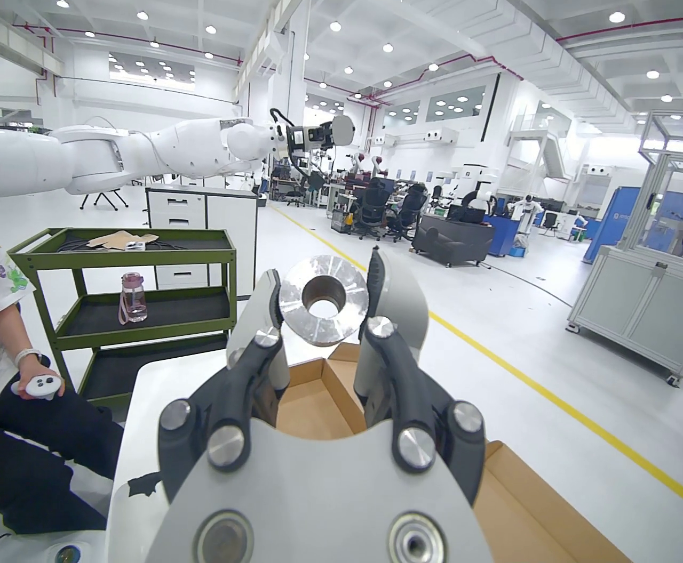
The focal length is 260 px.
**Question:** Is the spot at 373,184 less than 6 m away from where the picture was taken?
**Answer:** yes

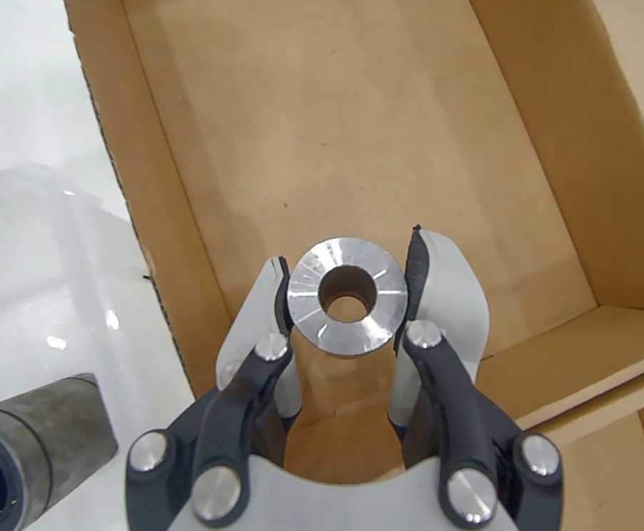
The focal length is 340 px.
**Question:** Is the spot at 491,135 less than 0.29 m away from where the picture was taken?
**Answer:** yes

